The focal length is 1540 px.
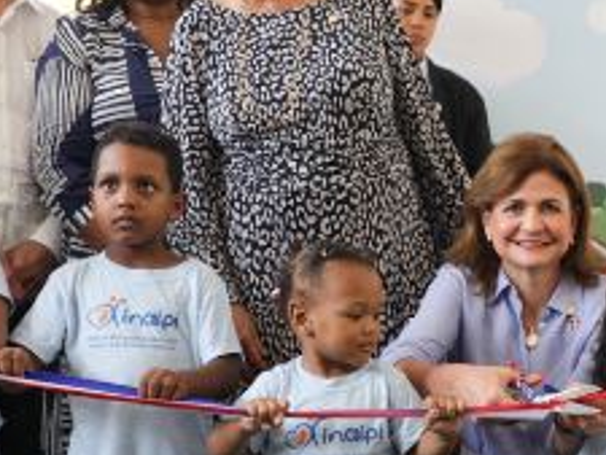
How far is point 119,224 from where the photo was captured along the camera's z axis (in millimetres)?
2406

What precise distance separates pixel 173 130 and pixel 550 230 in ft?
2.43

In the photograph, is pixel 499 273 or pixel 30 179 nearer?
pixel 499 273

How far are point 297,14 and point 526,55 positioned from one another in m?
1.51

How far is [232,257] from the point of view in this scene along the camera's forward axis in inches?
110

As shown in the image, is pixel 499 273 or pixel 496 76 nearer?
pixel 499 273

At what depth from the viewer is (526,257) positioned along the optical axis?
2.43 meters

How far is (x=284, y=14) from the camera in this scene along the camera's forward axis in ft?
9.02

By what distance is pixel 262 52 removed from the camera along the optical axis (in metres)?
2.72

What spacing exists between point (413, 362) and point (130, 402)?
17.5 inches

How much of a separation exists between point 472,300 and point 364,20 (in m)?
0.58

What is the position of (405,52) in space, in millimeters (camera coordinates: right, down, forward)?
(186, -317, 2797)

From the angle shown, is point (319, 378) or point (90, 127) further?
point (90, 127)

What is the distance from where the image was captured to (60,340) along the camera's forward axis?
7.98 feet

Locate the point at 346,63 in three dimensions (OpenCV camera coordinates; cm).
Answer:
(8, -29, 271)

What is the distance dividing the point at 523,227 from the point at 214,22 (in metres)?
0.71

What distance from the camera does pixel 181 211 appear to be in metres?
2.60

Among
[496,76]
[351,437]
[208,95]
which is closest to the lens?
[351,437]

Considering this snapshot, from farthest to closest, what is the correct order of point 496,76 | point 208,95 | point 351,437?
point 496,76 → point 208,95 → point 351,437

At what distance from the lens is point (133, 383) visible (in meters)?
2.35

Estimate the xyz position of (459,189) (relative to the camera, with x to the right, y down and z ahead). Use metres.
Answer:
(0.29, -0.07, 2.86)

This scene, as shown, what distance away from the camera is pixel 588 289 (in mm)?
2480

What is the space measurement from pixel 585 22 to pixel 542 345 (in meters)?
1.84
